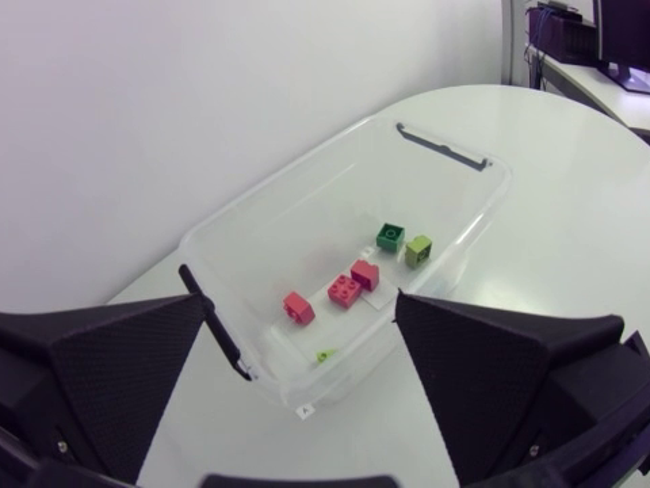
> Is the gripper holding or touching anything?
The gripper is open and doesn't appear to be holding anything.
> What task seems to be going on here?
Probably picking up or sorting toy bricks
> The container at 233,222: how much farther than the black latch at 222,335 (cm)? Answer in JSON.
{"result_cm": 9.8}
> Can you measure the spot at 415,175 to the black latch at 222,335 (cm)? Answer in JSON.
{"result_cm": 28.8}
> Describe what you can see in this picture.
A clear plastic bin with dark handles sits on a white table with a rounded edge, next to a plain pale wall. A few red and green toy bricks are scattered on the bottom of the bin. Dark gripper fingers reach in from the lower corners, and part of a monitor shows on another desk at the top right.
